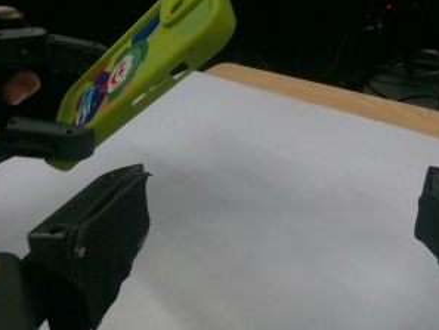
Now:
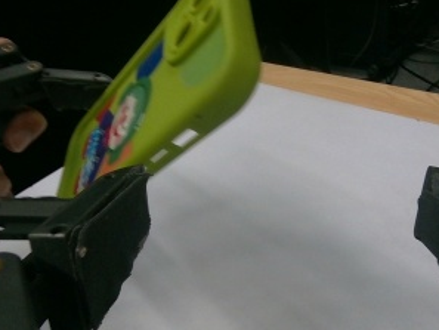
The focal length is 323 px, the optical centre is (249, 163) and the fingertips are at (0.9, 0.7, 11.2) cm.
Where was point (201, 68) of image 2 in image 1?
[190, 21]
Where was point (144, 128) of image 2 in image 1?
[143, 69]
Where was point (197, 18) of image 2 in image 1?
out of view
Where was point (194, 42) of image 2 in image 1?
[185, 9]
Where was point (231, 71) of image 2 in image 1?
[216, 19]
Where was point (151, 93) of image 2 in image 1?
[148, 48]
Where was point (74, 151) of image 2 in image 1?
[67, 106]
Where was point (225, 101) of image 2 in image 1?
[212, 38]
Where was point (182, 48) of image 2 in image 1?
[175, 14]
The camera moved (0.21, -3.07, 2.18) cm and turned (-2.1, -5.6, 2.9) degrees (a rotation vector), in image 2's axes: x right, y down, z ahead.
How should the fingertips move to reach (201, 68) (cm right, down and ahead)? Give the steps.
Same point in image 1: (190, 21)
Lens distortion: small
Corrected for the turn = (190, 21) rotated by (2.1, 5.6, -2.9) degrees = (214, 11)
Disparity in y = 11 - 68 = -57 px
Pixels from centre = 11 - 163 = -152 px
Depth = (focal length × move down - pixels from centre × move ahead) / disparity = (323 × (-3.07) - (-152) × 2.18) / (-57) = (-991.61 - (-331.36)) / (-57) = -660.25 / (-57) = 11.6 cm
Right of the camera = (x - centre x) × depth / focal length = (201 - 249) × 11.6 / 323 = -1.7 cm
Down from the camera = (y - centre y) × depth / focal length = (68 - 163) × 11.6 / 323 = -3.4 cm
From the fingertips = (right, down, depth) - fingertips = (-1.7, -3.4, 11.6) - (0.9, 0.7, 11.2) = (-2.6, -4.1, 0.4) cm
Is that point where the fingertips would close? no
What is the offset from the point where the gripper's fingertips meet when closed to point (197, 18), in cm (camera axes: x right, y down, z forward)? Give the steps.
Same point in image 1: out of view, so can't triangulate
Depth ≈ 12.8 cm
Right of the camera = (x - centre x) × depth / focal length = (197 - 249) × 12.8 / 323 = -2.1 cm
Down from the camera = (y - centre y) × depth / focal length = (18 - 163) × 12.8 / 323 = -5.7 cm
From the fingertips = (right, down, depth) - fingertips = (-2.1, -5.7, 12.8) - (0.9, 0.7, 11.2) = (-3.0, -6.4, 1.6) cm
Is that point where the fingertips would close? no
